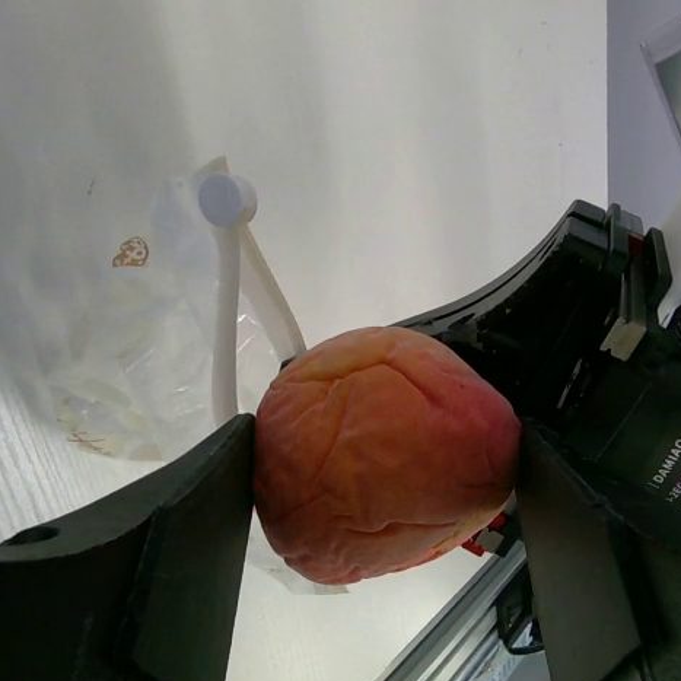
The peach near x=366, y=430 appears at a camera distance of 121 mm.
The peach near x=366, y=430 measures 62 mm across.
